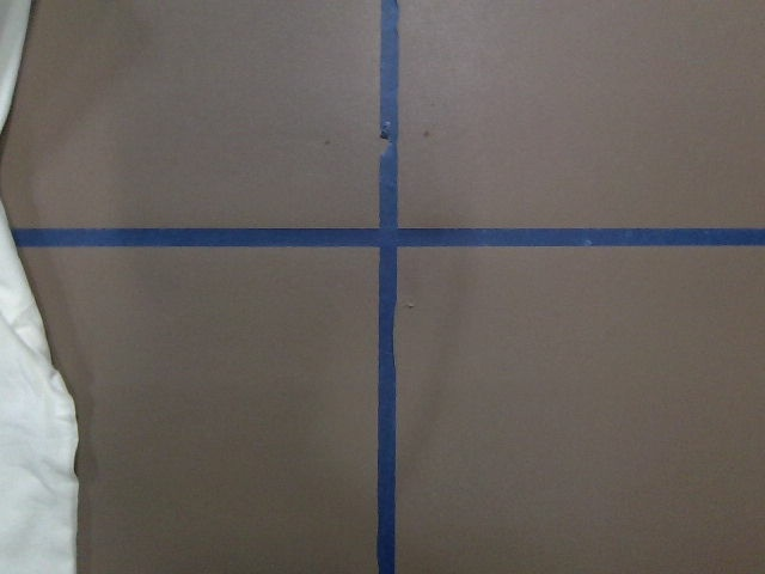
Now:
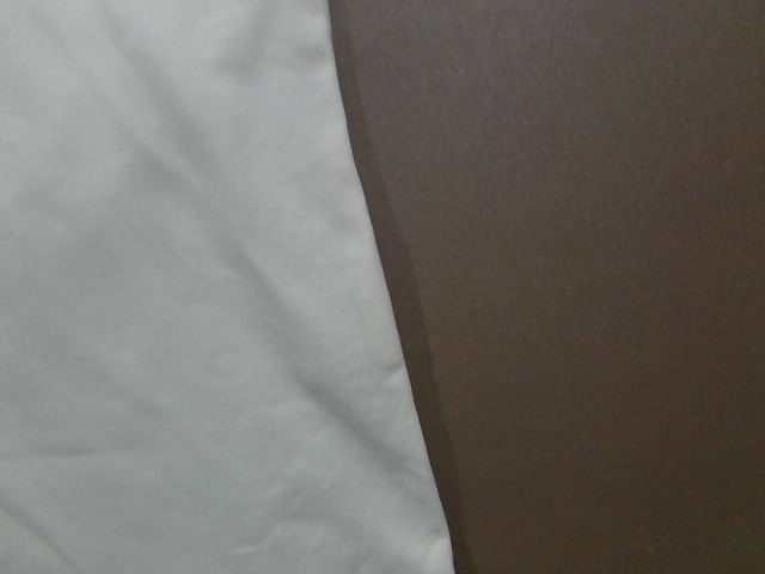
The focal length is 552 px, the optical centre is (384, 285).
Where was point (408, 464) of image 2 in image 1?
out of view
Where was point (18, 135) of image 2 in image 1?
out of view
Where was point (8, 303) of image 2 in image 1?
out of view
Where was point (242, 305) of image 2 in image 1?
out of view
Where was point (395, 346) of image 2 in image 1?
out of view
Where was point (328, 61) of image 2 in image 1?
[71, 555]
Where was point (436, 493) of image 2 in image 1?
out of view
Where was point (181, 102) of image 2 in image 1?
out of view
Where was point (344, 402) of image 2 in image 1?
out of view
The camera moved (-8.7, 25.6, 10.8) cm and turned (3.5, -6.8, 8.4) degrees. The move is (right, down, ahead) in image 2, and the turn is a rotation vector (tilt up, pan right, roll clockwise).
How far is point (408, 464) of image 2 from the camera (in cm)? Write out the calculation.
Match in image 1: out of view, so can't triangulate
Depth by eye ≈ 17.4 cm
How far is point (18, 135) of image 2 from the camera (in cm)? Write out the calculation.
Match in image 1: out of view, so can't triangulate
Depth by eye ≈ 19.2 cm
